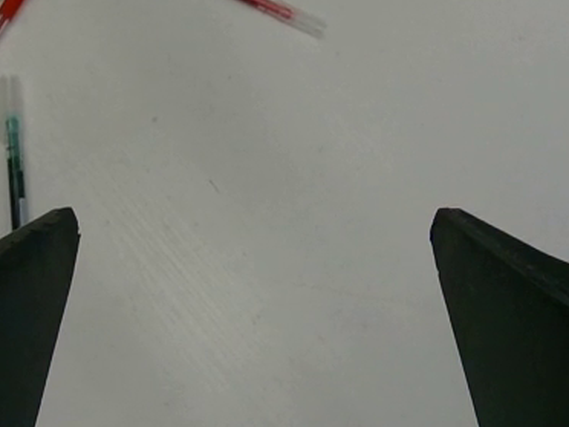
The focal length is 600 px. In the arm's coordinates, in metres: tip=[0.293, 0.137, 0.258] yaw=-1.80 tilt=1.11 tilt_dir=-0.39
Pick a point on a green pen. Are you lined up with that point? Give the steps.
Green pen: pixel (13, 162)
Where the gripper would land if lowered straight down: (137, 264)
Gap right in the picture ≈ -0.081 m
Gap up in the picture ≈ 0.063 m
Picture right, in the arm's axes = (cos(yaw), sin(yaw)) = (cos(-1.80), sin(-1.80)) = (-0.227, -0.974)
Picture up, in the arm's axes = (-sin(yaw), cos(yaw)) = (0.974, -0.227)
Move = gap right * picture right + gap up * picture up = -0.081 * (-0.227, -0.974) + 0.063 * (0.974, -0.227) = (0.080, 0.065) m
New position = tip + move = (0.293, 0.137) + (0.080, 0.065) = (0.373, 0.202) m
Length of the move = sqrt(0.080^2 + 0.065^2) = 0.103 m
Lined up (within 0.02 m)? 0.103 >= 0.02, so no
